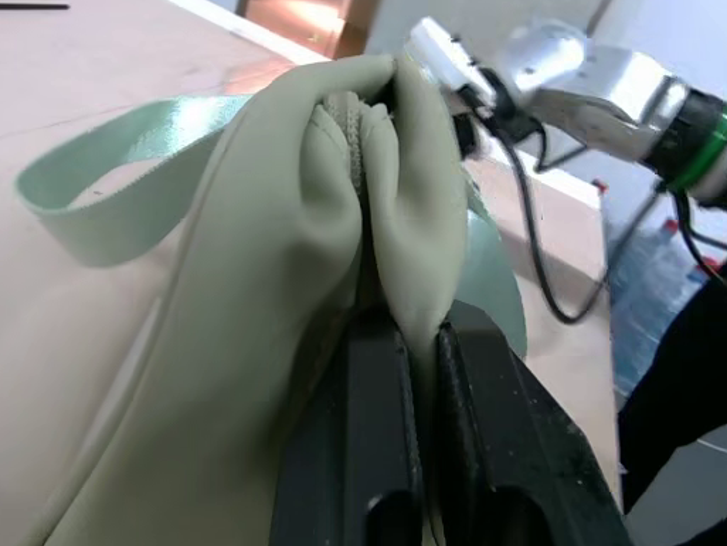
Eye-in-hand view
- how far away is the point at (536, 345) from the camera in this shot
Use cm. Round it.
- 33 cm.
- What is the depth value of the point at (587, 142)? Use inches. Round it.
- 15 in or so.
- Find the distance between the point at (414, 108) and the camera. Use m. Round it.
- 0.10 m, roughly.
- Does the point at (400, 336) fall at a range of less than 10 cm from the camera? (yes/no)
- Yes
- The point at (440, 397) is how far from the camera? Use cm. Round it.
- 7 cm from the camera.
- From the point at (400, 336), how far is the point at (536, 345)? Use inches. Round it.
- Somewhere around 11 in.
